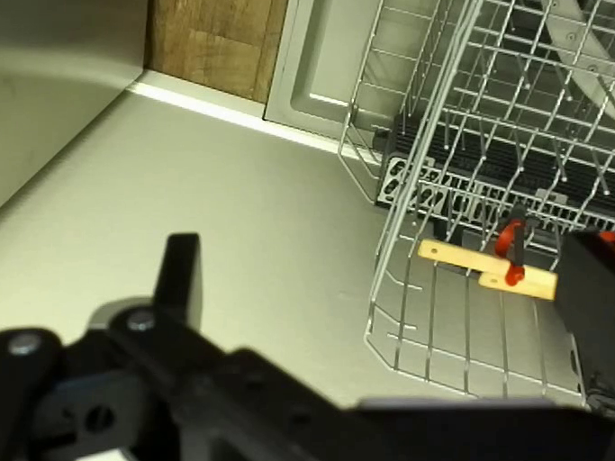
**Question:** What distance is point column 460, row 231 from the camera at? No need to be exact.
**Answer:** 32 inches

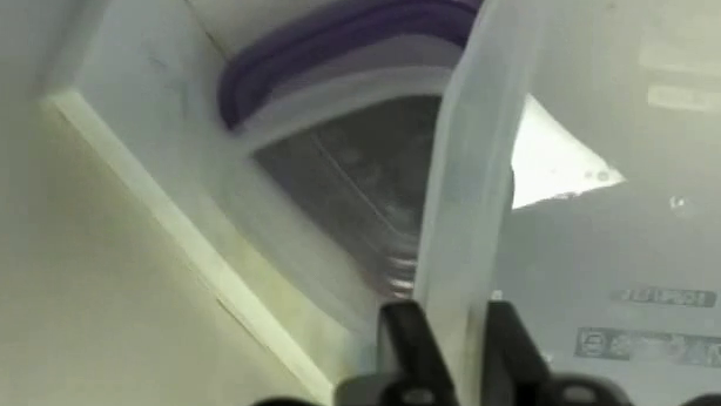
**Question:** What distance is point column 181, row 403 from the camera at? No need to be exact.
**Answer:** 15 inches

